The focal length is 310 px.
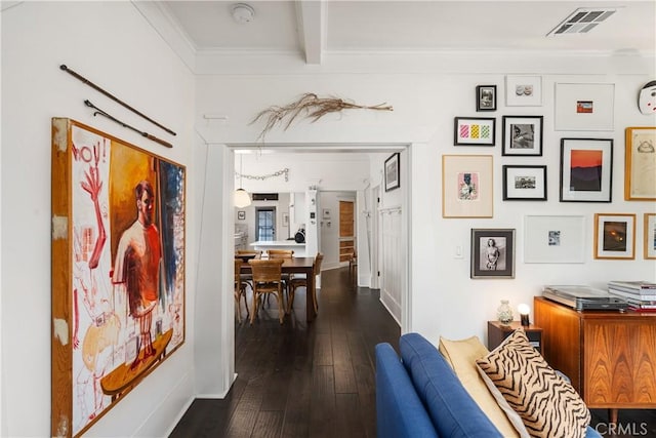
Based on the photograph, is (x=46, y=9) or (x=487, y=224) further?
(x=487, y=224)

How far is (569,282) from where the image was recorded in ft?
8.20

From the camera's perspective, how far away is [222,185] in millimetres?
2521

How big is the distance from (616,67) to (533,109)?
0.74m

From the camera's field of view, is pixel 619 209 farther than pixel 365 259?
No

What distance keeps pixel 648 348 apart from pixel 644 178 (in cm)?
131

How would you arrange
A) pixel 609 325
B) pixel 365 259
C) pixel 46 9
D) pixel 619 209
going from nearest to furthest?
pixel 46 9, pixel 609 325, pixel 619 209, pixel 365 259

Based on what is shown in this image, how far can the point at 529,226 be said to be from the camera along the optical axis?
2488 mm

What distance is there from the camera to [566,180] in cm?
247

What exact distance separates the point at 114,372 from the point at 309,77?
7.60 ft

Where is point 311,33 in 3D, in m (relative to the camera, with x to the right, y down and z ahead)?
(-0.11, -1.24, 2.06)

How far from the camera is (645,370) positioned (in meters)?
2.05

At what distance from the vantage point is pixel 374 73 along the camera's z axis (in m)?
2.50

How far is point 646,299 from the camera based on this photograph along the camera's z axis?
2119 millimetres

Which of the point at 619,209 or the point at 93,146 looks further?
the point at 619,209

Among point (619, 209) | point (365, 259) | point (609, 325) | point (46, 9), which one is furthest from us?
point (365, 259)

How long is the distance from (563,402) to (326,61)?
2565 mm

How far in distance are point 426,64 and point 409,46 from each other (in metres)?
0.20

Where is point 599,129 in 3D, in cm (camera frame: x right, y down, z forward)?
(217, -71, 248)

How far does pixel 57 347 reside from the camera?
1164 mm

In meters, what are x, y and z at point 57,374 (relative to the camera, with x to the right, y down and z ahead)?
(-1.01, 0.58, 1.16)

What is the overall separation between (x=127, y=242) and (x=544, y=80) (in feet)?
10.4

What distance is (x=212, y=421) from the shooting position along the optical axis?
7.23 ft
